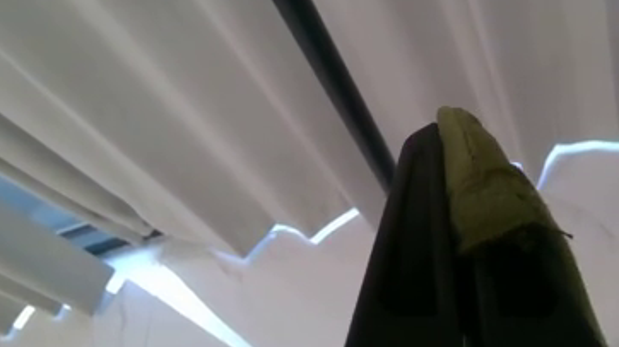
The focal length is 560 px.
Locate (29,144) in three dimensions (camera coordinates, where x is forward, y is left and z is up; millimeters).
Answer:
(1391, 635, 69)

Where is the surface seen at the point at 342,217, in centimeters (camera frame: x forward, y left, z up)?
(151.3, -9.7, -12.0)

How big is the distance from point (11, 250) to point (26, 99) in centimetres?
52.4

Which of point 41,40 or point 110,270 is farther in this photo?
point 110,270

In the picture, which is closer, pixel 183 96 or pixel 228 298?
pixel 183 96

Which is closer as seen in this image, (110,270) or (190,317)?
(190,317)

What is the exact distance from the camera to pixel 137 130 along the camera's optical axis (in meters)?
1.270

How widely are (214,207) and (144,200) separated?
0.183 m

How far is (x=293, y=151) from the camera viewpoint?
1317 mm

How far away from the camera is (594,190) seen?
1.237 m

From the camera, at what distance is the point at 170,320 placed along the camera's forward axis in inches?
62.61

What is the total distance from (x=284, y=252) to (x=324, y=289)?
0.592ft

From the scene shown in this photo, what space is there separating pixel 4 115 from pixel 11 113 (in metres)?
0.027

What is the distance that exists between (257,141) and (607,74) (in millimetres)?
788

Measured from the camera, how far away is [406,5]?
100.1 centimetres

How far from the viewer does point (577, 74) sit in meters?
1.128

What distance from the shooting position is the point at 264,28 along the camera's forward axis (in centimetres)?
104.1

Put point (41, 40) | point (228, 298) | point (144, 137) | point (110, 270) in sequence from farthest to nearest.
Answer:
point (110, 270), point (228, 298), point (144, 137), point (41, 40)

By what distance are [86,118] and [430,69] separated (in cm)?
71.1

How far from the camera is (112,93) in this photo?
1.196 m

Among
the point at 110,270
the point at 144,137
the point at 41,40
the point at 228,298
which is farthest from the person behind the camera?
the point at 110,270

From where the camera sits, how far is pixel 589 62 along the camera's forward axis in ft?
3.581

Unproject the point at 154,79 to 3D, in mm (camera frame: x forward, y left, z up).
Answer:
(1169, 303, 190)
